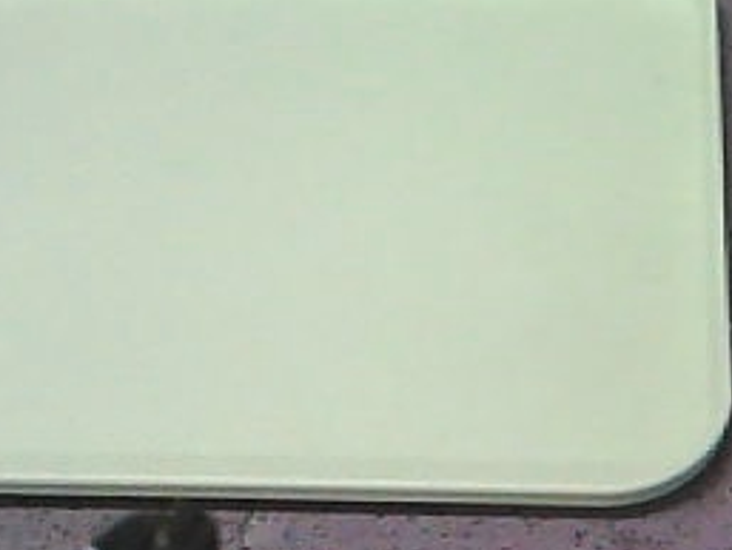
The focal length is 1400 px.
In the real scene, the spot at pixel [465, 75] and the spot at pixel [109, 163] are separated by 12.9 centimetres, point to point.
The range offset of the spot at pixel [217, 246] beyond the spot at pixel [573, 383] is 6.1 centimetres.
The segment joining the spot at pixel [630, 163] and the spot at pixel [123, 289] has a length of 16.9 centimetres.
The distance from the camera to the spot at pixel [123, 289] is 45.0 centimetres.
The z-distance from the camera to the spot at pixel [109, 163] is 49.5 centimetres.
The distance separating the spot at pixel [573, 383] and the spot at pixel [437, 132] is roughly 12.7 centimetres.
